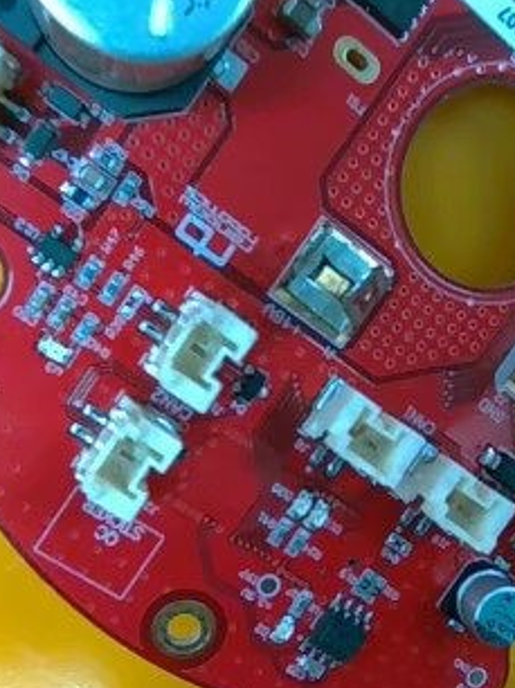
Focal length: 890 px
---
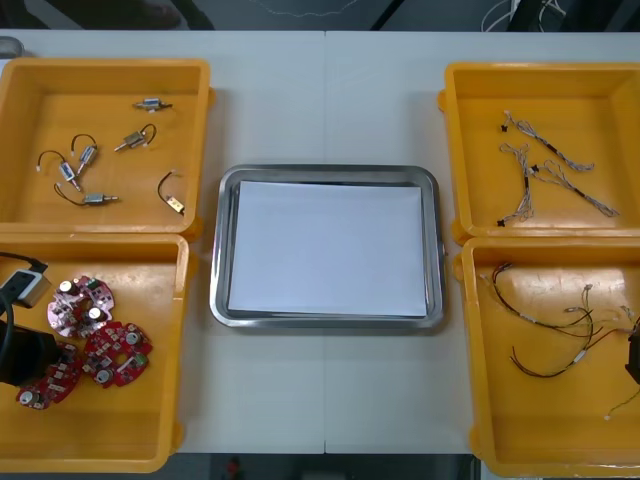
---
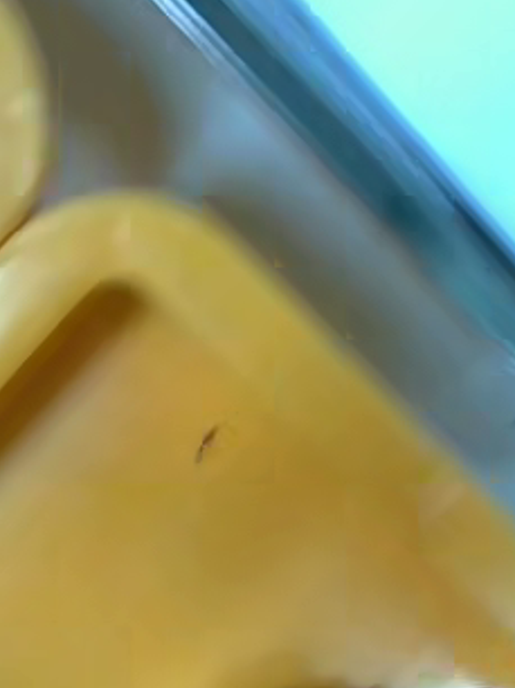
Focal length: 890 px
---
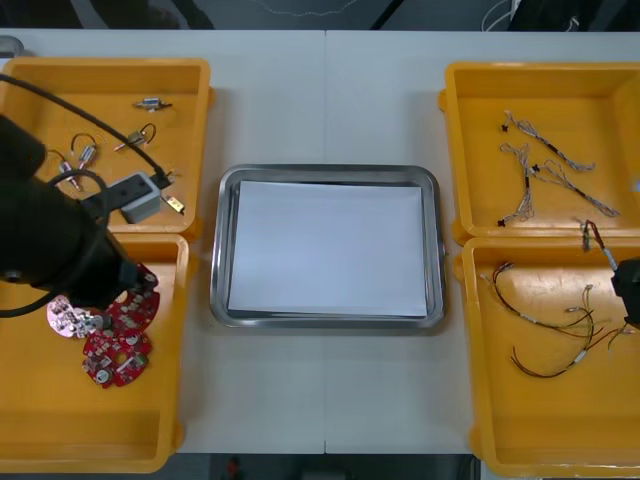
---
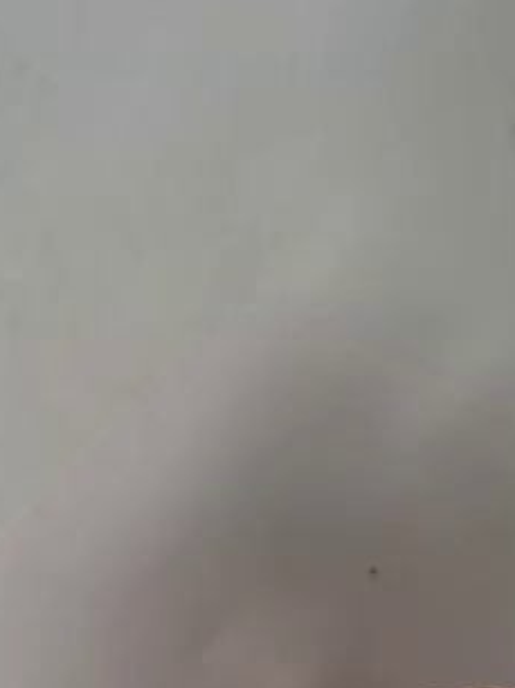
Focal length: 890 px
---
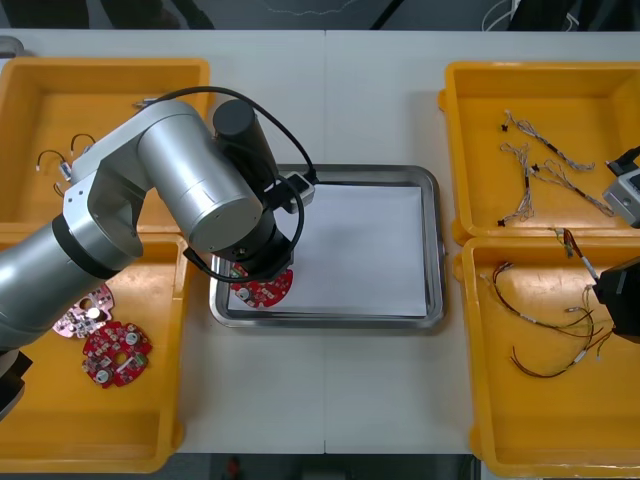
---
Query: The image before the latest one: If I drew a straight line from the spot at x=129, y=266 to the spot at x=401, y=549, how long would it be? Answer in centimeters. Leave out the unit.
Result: 5.9
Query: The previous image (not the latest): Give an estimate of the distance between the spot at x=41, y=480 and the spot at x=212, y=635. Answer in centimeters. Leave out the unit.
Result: 3.6
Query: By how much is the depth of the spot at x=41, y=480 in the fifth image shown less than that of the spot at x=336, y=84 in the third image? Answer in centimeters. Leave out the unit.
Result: 8.5
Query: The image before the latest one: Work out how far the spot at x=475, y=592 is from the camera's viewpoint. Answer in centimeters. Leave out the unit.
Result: 13.8
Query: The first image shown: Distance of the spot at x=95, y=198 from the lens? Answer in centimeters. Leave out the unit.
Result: 7.6
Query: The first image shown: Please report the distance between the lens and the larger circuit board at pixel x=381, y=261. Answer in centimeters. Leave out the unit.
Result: 8.0
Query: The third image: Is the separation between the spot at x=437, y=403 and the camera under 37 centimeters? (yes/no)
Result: Yes
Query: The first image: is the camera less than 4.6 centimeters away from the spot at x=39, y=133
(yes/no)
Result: No
